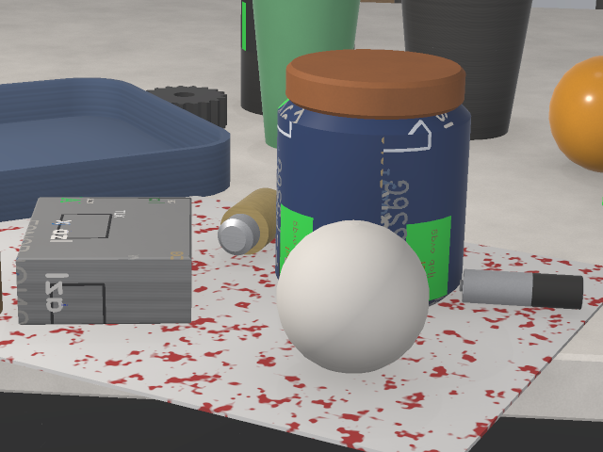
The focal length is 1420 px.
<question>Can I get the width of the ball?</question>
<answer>About 5.6 cm, judging by the image.</answer>
